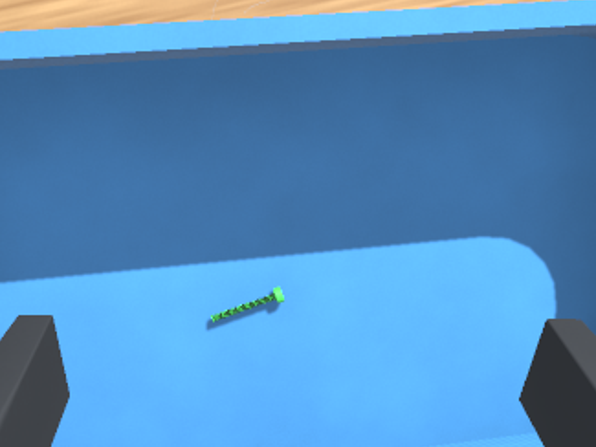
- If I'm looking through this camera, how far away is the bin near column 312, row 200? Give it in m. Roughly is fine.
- Roughly 0.20 metres.
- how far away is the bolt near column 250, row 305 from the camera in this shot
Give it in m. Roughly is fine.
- That's 0.20 metres.
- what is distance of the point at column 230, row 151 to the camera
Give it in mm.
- It's 190 millimetres away.
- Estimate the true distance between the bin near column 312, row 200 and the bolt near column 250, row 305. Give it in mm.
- It comes to 44 millimetres.
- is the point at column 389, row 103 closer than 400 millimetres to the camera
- Yes.
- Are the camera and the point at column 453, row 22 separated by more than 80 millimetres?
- Yes.
